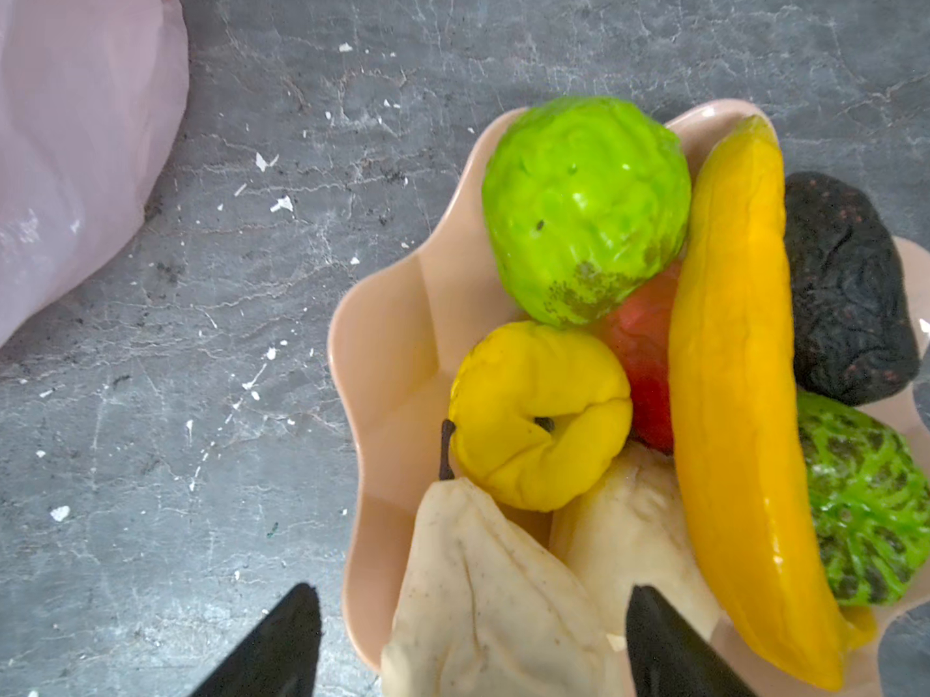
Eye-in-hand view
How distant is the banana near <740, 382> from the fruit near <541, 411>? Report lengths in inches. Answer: approximately 2.3 inches
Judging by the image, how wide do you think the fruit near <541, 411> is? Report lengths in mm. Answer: approximately 63 millimeters
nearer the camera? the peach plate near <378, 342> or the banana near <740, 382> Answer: the banana
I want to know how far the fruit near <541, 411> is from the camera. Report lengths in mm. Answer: approximately 146 millimeters
